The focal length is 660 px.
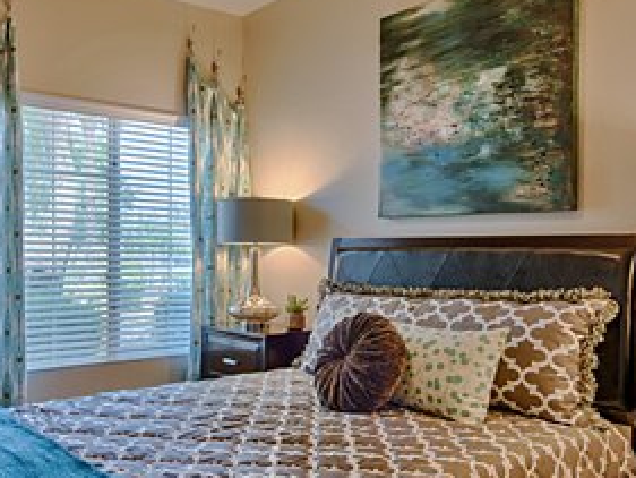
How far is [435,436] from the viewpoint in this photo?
211cm

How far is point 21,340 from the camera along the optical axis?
11.3 feet

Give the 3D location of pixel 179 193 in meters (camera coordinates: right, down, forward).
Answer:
(-0.92, -0.29, 4.33)

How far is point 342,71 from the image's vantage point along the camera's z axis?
397 centimetres

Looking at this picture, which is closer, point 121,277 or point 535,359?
point 535,359

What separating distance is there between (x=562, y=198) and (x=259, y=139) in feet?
7.34

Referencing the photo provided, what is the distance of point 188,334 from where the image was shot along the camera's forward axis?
14.0 feet

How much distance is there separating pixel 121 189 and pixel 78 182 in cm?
28

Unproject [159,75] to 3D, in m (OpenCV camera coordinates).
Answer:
(-1.01, -1.02, 4.22)

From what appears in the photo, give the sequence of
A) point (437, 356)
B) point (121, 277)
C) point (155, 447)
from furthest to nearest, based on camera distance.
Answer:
point (121, 277)
point (437, 356)
point (155, 447)

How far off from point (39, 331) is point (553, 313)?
272cm

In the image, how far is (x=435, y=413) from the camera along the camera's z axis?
235cm

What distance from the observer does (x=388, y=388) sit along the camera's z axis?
7.75ft

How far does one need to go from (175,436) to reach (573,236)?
1.83 meters

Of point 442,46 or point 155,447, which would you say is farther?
point 442,46

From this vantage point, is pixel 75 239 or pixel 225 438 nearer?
pixel 225 438

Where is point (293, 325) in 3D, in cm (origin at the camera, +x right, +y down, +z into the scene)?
(-16, 51, 387)

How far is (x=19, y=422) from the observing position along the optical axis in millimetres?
2097

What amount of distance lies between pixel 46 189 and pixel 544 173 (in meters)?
2.63

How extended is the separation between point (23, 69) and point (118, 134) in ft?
2.17

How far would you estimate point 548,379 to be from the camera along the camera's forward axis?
2.40 metres

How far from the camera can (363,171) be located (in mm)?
3836

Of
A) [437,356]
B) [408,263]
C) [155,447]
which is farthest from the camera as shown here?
[408,263]
